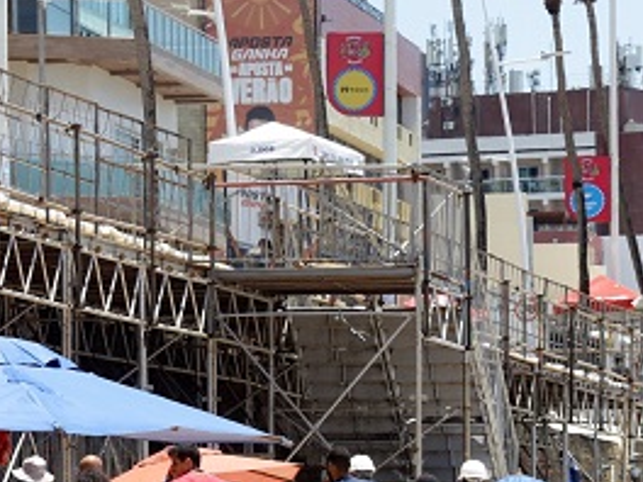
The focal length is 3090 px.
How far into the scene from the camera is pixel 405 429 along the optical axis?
34611mm

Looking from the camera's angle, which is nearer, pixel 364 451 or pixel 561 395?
pixel 364 451

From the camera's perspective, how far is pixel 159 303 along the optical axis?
99.7 ft

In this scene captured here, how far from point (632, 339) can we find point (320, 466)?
621 inches

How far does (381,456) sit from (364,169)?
17.6ft

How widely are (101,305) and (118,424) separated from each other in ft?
41.7

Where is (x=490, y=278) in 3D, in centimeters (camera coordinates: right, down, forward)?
(213, 47, 3896)

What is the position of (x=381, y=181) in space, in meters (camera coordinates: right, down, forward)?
(0.58, -0.58, 30.07)

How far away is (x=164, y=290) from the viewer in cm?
3083

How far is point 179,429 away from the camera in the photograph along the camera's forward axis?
17.5 metres

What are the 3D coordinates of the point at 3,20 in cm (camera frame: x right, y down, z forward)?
(-331, -230, 3217)

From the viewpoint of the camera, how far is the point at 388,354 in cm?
3392

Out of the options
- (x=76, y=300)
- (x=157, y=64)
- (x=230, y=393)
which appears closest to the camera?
(x=76, y=300)

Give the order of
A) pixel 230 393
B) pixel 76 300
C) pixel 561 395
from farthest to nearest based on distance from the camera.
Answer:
1. pixel 561 395
2. pixel 230 393
3. pixel 76 300

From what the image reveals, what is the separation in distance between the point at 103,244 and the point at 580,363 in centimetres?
1813

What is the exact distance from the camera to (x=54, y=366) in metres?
17.3

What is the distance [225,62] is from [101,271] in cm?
2350

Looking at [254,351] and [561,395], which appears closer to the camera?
[254,351]

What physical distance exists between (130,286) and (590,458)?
816 inches

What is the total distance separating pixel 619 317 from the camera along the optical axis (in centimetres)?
5165

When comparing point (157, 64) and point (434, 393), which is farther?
point (157, 64)

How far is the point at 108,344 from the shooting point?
3179 cm

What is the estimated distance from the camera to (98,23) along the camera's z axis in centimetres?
6076
